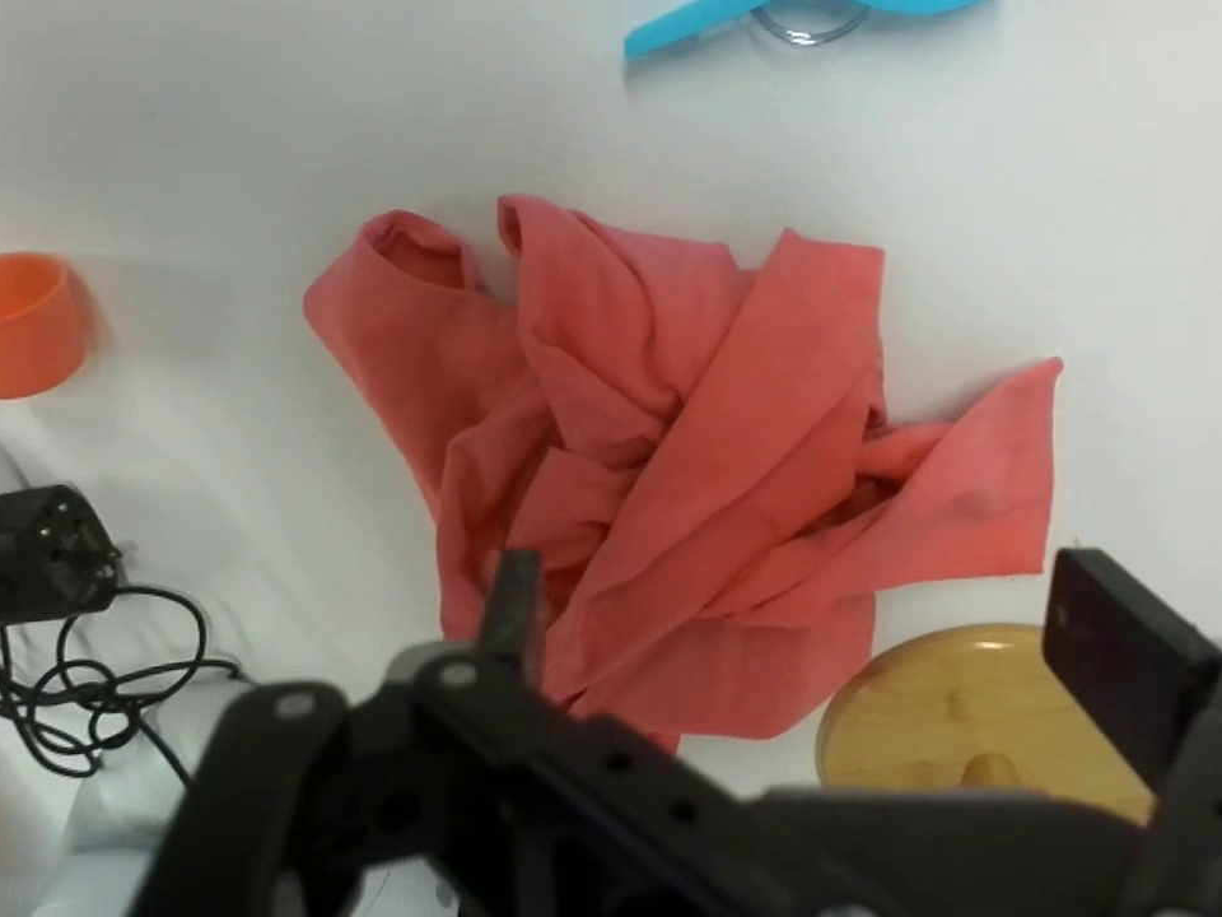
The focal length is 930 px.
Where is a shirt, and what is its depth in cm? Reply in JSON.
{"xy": [736, 409], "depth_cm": 32.7}
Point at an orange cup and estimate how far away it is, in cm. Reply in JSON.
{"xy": [3, 324], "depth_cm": 36.4}
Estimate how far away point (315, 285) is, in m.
0.358
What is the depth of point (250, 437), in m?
0.436
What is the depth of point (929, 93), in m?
0.326
